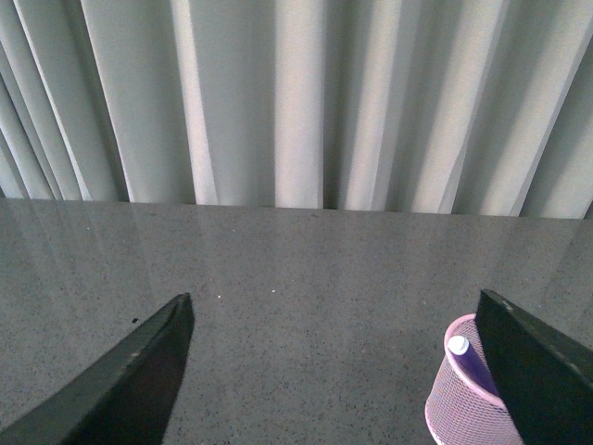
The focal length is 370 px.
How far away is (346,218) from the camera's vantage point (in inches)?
25.86

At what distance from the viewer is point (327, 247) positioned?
57.4 cm

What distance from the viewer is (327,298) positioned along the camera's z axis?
18.81 inches

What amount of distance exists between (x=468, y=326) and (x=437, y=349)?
0.11 m

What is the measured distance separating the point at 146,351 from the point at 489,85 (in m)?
0.66

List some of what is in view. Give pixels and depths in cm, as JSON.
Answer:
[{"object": "cup", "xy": [459, 403], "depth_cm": 27.6}]

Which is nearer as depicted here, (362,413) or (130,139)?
(362,413)

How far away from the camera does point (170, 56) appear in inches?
22.71

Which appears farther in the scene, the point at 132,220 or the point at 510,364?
the point at 132,220

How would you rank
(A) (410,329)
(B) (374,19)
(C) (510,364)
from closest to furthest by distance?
(C) (510,364) < (A) (410,329) < (B) (374,19)

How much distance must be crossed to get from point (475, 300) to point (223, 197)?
43.9 cm

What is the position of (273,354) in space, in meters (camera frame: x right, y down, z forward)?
(-0.024, 0.137, 0.400)

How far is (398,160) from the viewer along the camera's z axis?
0.67 m

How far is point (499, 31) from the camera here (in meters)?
0.50

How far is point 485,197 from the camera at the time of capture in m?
0.69

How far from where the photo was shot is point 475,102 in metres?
0.55

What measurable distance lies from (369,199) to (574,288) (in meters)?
0.33

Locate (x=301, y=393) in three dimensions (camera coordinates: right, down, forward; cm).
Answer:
(0.5, 16.3, 36.2)
